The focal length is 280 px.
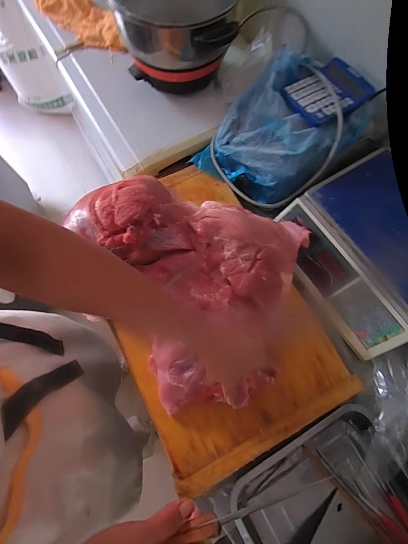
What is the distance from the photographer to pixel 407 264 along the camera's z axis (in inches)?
19.27

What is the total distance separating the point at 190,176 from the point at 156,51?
33.0cm

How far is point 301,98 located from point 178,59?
31.4 cm

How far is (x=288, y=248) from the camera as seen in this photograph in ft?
1.77

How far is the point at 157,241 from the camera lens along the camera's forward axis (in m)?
0.50

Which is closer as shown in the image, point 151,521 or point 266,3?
point 151,521

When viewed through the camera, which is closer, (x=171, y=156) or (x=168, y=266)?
(x=168, y=266)

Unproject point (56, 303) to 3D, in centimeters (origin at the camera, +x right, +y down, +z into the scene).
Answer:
(-16.8, 3.6, 31.4)

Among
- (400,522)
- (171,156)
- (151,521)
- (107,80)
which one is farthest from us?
(107,80)

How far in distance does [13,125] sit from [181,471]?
7.933ft

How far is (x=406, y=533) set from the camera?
0.44 meters

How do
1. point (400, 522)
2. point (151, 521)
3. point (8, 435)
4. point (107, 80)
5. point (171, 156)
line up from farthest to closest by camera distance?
point (107, 80) → point (171, 156) → point (400, 522) → point (8, 435) → point (151, 521)

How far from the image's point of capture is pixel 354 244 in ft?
1.70

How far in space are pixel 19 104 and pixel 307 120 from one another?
211.1 centimetres

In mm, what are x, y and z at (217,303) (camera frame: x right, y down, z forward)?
(23, 54, 475)

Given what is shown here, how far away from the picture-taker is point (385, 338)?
50.1cm

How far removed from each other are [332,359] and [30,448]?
0.49 metres

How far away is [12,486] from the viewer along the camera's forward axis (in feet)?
1.01

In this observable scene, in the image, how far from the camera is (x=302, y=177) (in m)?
0.56

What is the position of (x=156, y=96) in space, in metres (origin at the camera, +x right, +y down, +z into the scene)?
(-0.129, -0.480, 0.752)

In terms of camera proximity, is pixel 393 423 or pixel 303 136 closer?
pixel 393 423

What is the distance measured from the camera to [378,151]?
1.917 ft

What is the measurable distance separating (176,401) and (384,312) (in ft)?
1.31
